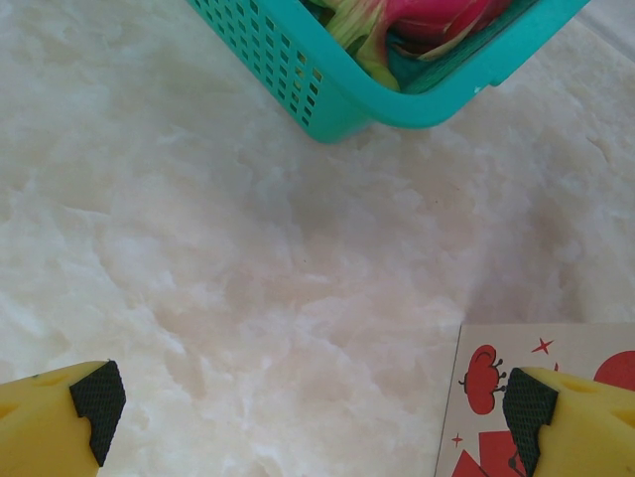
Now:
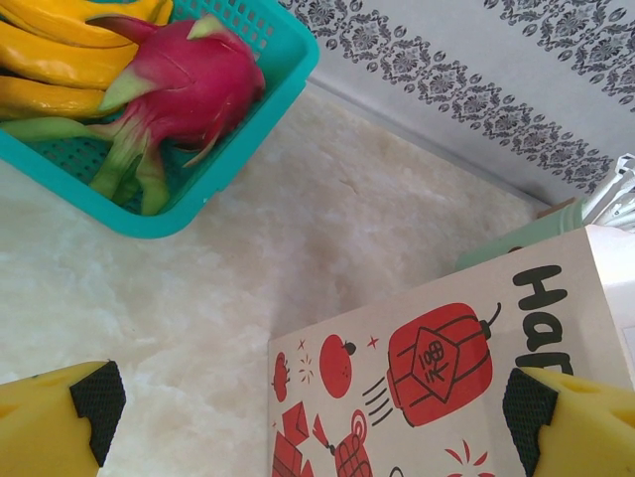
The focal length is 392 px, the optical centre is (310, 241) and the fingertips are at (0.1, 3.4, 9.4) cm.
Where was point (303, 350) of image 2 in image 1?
[545, 354]
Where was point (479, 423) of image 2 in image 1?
out of view
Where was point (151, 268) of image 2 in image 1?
[338, 191]
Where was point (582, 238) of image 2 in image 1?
out of view
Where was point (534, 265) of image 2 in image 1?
out of view
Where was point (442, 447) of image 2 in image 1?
out of view
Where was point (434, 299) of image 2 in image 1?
out of view
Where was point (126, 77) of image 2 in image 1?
out of view
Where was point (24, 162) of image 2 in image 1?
out of view
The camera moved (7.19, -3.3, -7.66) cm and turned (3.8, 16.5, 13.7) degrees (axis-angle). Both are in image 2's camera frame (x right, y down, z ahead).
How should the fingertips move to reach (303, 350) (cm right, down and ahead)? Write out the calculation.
In image 1: (545, 354)
Lens distortion: small
Corrected for the turn = (545, 354) rotated by (-3.8, -16.5, -13.7) degrees = (434, 326)
Disparity in x = 434 - 303 = 131 px
Pixels from centre = 434 - 310 = 124 px
Depth = (focal length · move right - pixels from centre · move ahead) / disparity = (392 · 7.19 - 124 · (-7.66)) / 131 = (2818.48 - (-949.84)) / 131 = 3768.32 / 131 = 28.8 cm
Right of the camera = (x - centre x) · depth / focal length = (303 - 310) · 28.8 / 392 = -0.5 cm
Down from the camera = (y - centre y) · depth / focal length = (350 - 241) · 28.8 / 392 = 8.0 cm
From the fingertips = (right, down, depth) - fingertips = (-0.5, 8.0, 28.8) - (0.1, 3.4, 9.4) = (-0.6, 4.6, 19.4) cm
Between the fingers? no
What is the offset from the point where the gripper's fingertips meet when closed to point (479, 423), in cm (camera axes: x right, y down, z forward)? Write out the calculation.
In image 1: out of view, so can't triangulate
Estimated depth ≈ 14.7 cm
Right of the camera = (x - centre x) · depth / focal length = (479 - 310) · 14.7 / 392 = 6.3 cm
Down from the camera = (y - centre y) · depth / focal length = (423 - 241) · 14.7 / 392 = 6.8 cm
From the fingertips = (right, down, depth) - fingertips = (6.3, 6.8, 14.7) - (0.1, 3.4, 9.4) = (6.2, 3.4, 5.3) cm
Between the fingers? no
